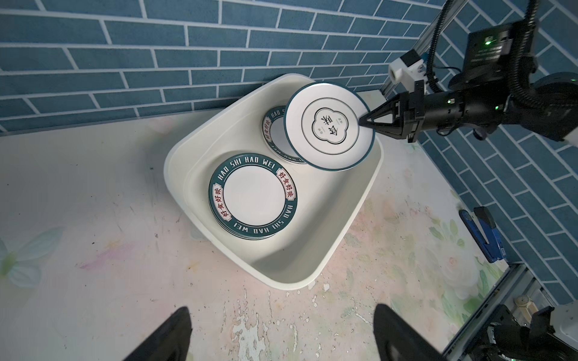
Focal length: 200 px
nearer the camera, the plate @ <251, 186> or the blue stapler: plate
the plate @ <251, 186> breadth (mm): 181
